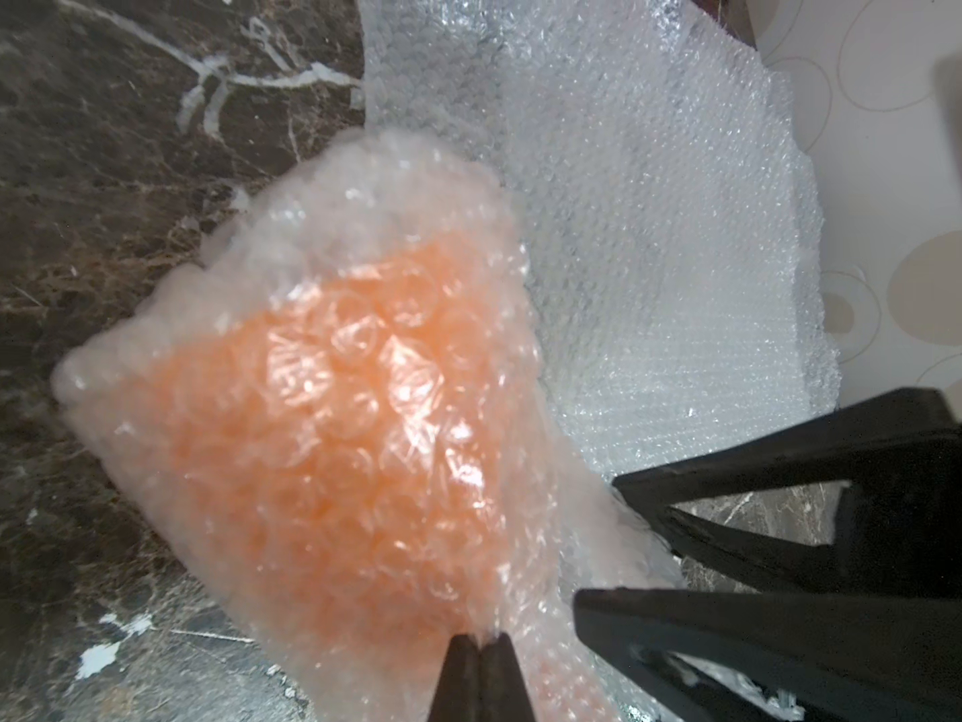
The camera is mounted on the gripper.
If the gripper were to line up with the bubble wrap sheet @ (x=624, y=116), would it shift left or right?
right

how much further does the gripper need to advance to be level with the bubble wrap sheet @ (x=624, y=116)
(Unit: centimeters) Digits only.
27.9

